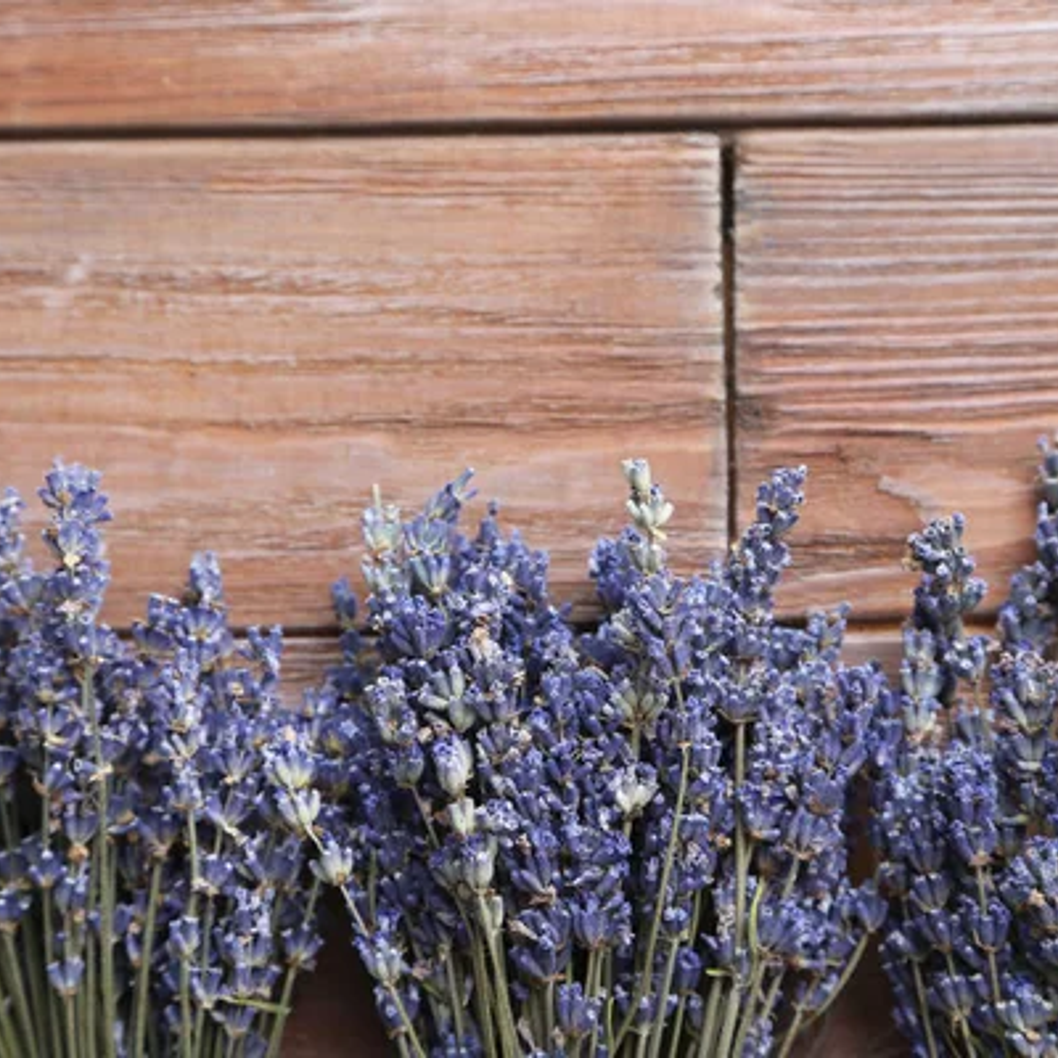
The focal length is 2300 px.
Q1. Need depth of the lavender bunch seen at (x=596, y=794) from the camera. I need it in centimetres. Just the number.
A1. 42.4

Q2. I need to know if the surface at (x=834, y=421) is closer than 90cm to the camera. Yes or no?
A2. Yes

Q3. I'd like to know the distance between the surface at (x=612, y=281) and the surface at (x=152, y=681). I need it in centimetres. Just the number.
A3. 12.5

